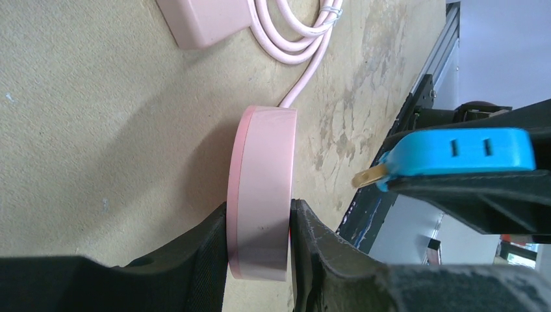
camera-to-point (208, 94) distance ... 17.2 centimeters
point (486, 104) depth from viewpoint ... 39.2 centimeters
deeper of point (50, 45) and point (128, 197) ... point (128, 197)
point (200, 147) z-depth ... 17.5 centimeters
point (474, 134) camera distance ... 11.5 centimeters
